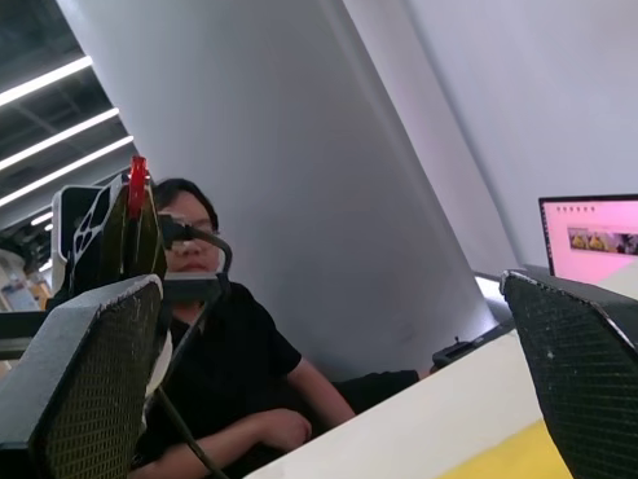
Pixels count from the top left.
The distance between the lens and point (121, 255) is 150 millimetres.
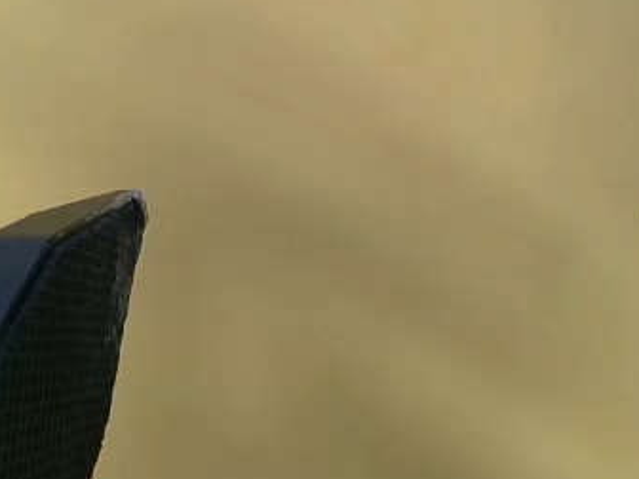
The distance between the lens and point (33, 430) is 68 millimetres.
